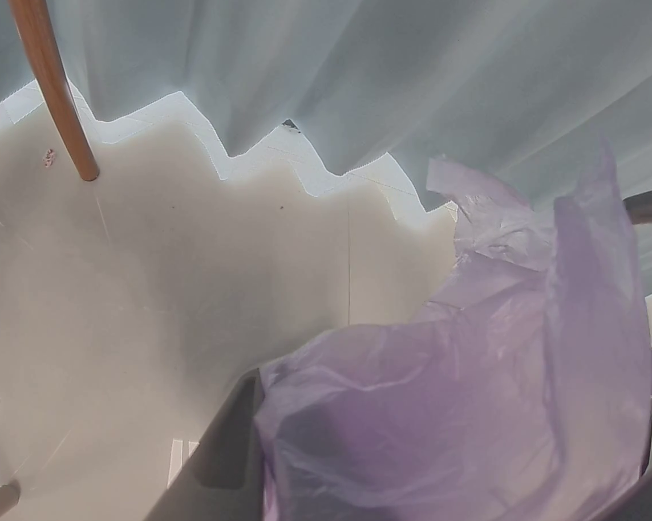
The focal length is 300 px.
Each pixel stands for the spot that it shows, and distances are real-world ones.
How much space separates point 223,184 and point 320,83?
0.201 meters

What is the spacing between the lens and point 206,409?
1.051 ft

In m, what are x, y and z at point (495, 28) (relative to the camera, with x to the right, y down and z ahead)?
(0.165, -0.198, 0.205)

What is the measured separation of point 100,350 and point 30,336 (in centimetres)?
9.0

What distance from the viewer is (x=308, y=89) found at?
1.227 feet

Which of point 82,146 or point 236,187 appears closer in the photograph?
point 82,146

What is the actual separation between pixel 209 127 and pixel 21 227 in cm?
31.6

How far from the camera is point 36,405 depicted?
0.719 feet

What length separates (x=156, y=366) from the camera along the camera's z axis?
30.4 cm

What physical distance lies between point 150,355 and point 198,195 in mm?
225

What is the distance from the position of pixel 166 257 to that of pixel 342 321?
0.877ft

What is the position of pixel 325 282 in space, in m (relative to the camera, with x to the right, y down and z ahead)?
(0.000, 0.033, 0.449)

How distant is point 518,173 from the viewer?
53.2 cm

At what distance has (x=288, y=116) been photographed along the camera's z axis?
1.380 ft

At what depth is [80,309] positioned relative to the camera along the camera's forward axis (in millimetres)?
274

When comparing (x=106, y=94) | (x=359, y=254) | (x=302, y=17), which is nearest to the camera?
(x=302, y=17)

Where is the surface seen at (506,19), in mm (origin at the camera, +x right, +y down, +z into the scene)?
(172, -201, 194)

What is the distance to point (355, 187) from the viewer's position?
0.530m

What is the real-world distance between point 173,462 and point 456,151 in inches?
22.87

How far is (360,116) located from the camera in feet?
1.167

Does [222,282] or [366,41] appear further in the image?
[222,282]

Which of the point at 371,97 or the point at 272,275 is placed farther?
the point at 272,275

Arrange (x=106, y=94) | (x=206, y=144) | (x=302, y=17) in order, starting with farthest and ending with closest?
1. (x=206, y=144)
2. (x=106, y=94)
3. (x=302, y=17)
